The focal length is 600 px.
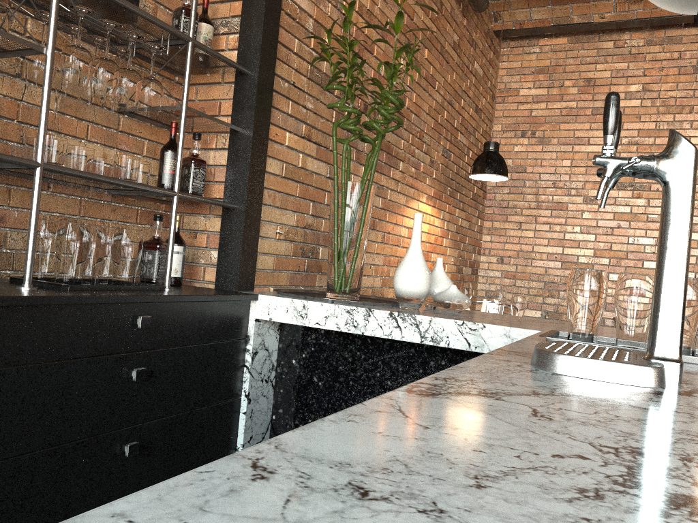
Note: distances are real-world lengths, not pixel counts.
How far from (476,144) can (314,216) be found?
3.13 metres

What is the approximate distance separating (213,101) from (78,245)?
1.05 m

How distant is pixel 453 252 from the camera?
212 inches

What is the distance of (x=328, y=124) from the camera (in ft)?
10.3

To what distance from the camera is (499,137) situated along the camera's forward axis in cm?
626

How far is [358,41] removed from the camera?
2.59 metres

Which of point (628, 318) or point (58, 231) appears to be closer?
point (628, 318)

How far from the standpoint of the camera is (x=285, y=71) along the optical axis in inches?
107

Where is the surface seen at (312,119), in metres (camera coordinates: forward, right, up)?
(2.97, -0.18, 0.70)

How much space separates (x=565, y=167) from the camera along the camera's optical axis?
597 centimetres

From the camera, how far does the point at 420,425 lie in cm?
63

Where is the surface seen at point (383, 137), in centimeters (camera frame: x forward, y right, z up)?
(256, 15, 53)

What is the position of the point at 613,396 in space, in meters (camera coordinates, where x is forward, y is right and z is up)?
(0.90, 0.39, -0.20)

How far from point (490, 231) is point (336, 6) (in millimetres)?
3652

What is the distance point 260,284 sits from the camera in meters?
2.70

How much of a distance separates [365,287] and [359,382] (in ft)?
4.27

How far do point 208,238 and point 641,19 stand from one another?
15.5 ft

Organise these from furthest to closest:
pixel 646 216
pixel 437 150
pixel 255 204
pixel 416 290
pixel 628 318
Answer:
pixel 646 216 → pixel 437 150 → pixel 255 204 → pixel 416 290 → pixel 628 318

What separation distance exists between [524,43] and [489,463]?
20.9 feet

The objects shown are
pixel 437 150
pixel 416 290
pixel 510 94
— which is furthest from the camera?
pixel 510 94

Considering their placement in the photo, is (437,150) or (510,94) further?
(510,94)

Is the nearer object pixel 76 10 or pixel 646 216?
pixel 76 10

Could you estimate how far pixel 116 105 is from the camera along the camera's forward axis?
2199mm
